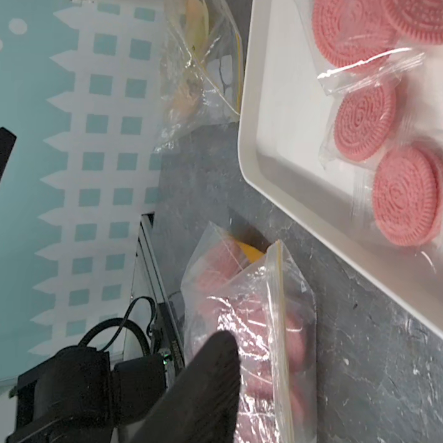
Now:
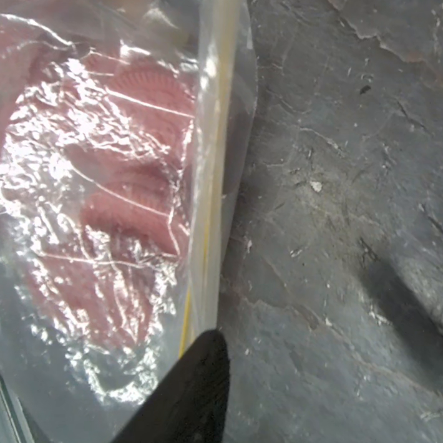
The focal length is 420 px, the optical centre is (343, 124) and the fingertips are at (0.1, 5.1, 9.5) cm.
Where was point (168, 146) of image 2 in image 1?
[269, 349]
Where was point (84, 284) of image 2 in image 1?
[247, 427]
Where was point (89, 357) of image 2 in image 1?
out of view
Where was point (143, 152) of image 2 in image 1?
[262, 354]
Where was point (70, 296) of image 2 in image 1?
[242, 434]
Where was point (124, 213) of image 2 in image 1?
[259, 386]
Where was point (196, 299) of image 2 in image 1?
[292, 433]
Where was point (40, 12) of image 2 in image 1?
[222, 293]
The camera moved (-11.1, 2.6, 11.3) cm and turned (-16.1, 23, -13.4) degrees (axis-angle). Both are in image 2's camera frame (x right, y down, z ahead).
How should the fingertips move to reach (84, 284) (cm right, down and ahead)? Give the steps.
Same point in image 1: (247, 427)
Lens distortion: small
Corrected for the turn = (247, 427) rotated by (16.1, -23, 13.4) degrees = (9, 267)
Parallax in x = 9 - 84 = -75 px
Pixels from centre = 9 - 343 = -334 px
Depth = (focal length × move right - pixels from centre × move ahead) / parallax = (420 × (-11.1) - (-334) × 11.3) / (-75) = (-4662 - (-3774.2)) / (-75) = -887.8 / (-75) = 11.8 cm
Right of the camera ≈ -7.2 cm
Down from the camera ≈ 4.2 cm
Offset = (right, down, depth) - fingertips = (-7.2, 4.2, 11.8) - (0.1, 5.1, 9.5) = (-7.3, -0.9, 2.3) cm
Between the fingers? no
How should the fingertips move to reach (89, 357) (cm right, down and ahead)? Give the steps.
Same point in image 1: out of view, so can't triangulate
Depth ≈ 12.5 cm
Right of the camera ≈ -7.6 cm
Down from the camera ≈ 6.5 cm
Offset = (right, down, depth) - fingertips = (-7.6, 6.5, 12.5) - (0.1, 5.1, 9.5) = (-7.7, 1.4, 3.0) cm
Between the fingers? no
